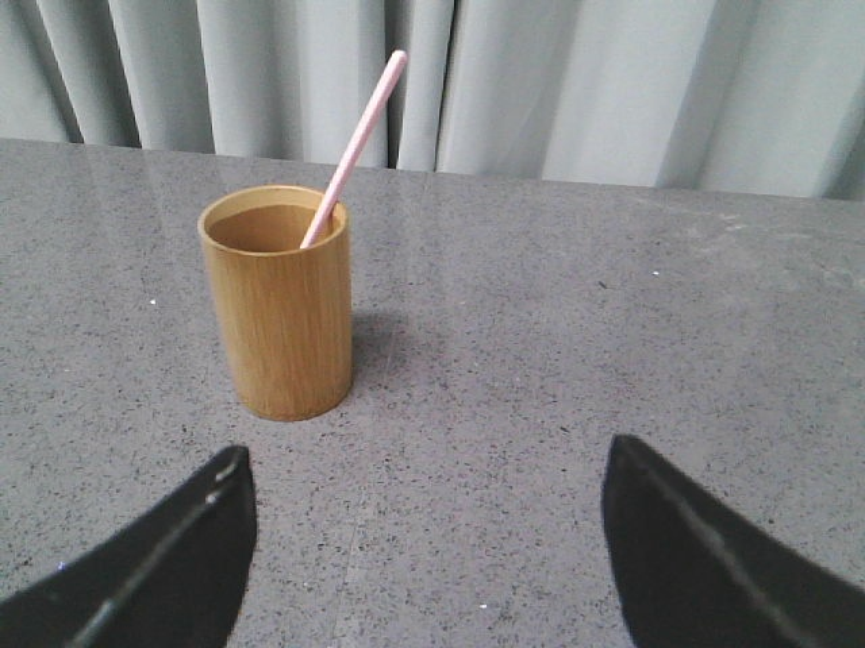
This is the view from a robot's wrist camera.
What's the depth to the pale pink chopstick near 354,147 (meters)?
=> 0.384
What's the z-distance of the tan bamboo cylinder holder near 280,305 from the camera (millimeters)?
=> 366
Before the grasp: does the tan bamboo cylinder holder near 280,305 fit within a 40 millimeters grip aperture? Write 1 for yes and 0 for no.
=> 0
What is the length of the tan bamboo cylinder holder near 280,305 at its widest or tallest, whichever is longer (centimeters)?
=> 14.6
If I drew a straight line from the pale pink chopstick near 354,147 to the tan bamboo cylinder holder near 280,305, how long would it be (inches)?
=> 4.0
